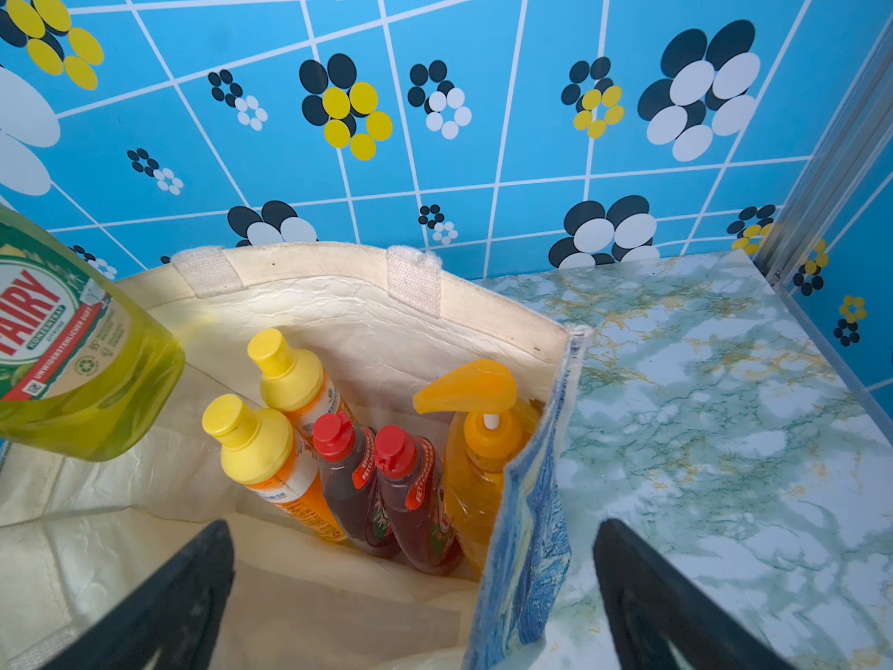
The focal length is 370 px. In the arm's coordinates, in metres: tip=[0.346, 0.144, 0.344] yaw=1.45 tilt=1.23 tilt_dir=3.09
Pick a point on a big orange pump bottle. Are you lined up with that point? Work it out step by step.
Big orange pump bottle: pixel (480, 441)
Spot straight below the gripper: (475, 661)
Error right in the image ≈ 0.025 m
Error up in the image ≈ 0.080 m
Image right, in the arm's axes = (cos(yaw), sin(yaw)) = (cos(1.45), sin(1.45)) = (0.121, 0.993)
Image up, in the arm's axes = (-sin(yaw), cos(yaw)) = (-0.993, 0.121)
Move = error right × image right + error up × image up = 0.025 × (0.121, 0.993) + 0.080 × (-0.993, 0.121) = (-0.076, 0.035) m
Goal = tip + move = (0.346, 0.144) + (-0.076, 0.035) = (0.270, 0.179) m
Distance to move = √((-0.076)² + 0.035²) = 0.084 m
Lined up (within 0.02 m)? 0.084 ≥ 0.02, so no
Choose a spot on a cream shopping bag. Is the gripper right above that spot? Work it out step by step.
Cream shopping bag: pixel (312, 289)
Spot straight below the gripper: (475, 661)
Error right in the image ≈ -0.082 m
Error up in the image ≈ 0.179 m
Image right, in the arm's axes = (cos(yaw), sin(yaw)) = (cos(1.45), sin(1.45)) = (0.121, 0.993)
Image up, in the arm's axes = (-sin(yaw), cos(yaw)) = (-0.993, 0.121)
Move = error right × image right + error up × image up = -0.082 × (0.121, 0.993) + 0.179 × (-0.993, 0.121) = (-0.188, -0.060) m
Goal = tip + move = (0.346, 0.144) + (-0.188, -0.060) = (0.158, 0.084) m
Distance to move = √((-0.188)² + (-0.060)²) = 0.197 m
Lined up (within 0.02 m)? 0.197 ≥ 0.02, so no
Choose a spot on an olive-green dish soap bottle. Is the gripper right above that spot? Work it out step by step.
Olive-green dish soap bottle: pixel (11, 349)
Spot straight below the gripper: (475, 661)
Error right in the image ≈ -0.185 m
Error up in the image ≈ 0.083 m
Image right, in the arm's axes = (cos(yaw), sin(yaw)) = (cos(1.45), sin(1.45)) = (0.121, 0.993)
Image up, in the arm's axes = (-sin(yaw), cos(yaw)) = (-0.993, 0.121)
Move = error right × image right + error up × image up = -0.185 × (0.121, 0.993) + 0.083 × (-0.993, 0.121) = (-0.105, -0.174) m
Goal = tip + move = (0.346, 0.144) + (-0.105, -0.174) = (0.241, -0.030) m
Distance to move = √((-0.105)² + (-0.174)²) = 0.203 m
Lined up (within 0.02 m)? 0.203 ≥ 0.02, so no
